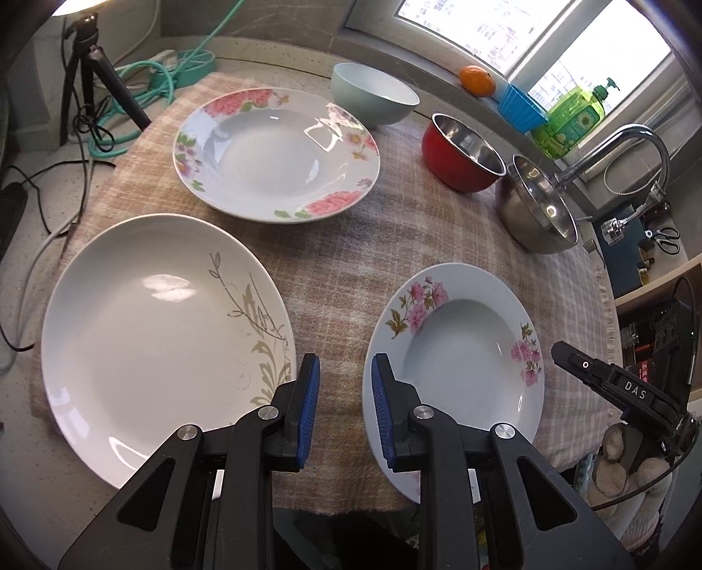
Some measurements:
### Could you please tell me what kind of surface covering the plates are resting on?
A brown checked cloth

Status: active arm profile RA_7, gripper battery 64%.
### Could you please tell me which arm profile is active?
RA_7

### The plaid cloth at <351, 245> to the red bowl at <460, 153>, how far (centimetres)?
15.6

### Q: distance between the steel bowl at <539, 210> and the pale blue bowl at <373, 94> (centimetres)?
21.8

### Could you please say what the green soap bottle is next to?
The green soap bottle is next to a small blue plastic basket by the window.

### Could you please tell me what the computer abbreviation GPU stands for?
Graphics processing unit

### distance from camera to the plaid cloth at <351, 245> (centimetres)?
21.9

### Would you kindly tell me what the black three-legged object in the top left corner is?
It is a small black tripod.

